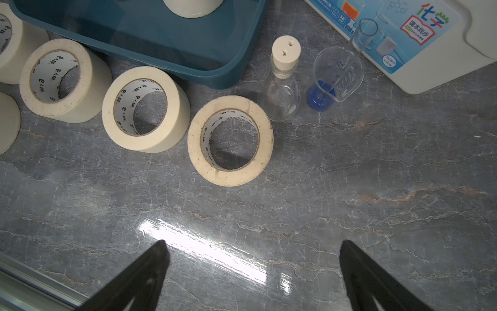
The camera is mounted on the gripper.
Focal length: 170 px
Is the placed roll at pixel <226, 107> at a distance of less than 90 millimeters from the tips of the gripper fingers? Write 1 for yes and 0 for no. 0
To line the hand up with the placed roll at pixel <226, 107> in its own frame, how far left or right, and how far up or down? left 38 millimeters, up 30 millimeters
